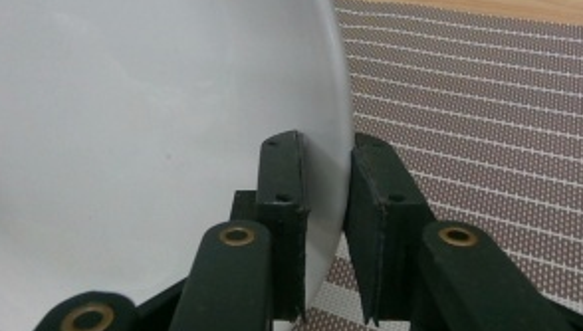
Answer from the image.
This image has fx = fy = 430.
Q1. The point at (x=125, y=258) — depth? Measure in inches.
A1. 6.0

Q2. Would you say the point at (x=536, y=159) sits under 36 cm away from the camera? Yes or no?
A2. Yes

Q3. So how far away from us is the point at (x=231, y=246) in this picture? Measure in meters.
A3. 0.068

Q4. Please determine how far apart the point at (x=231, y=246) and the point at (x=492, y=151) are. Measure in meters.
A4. 0.165

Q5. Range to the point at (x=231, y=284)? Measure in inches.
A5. 2.4

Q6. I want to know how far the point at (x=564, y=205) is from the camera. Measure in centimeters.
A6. 17.9

